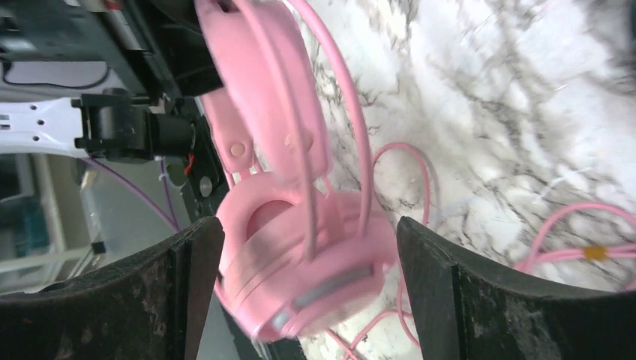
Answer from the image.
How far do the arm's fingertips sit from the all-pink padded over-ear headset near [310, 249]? around 13 mm
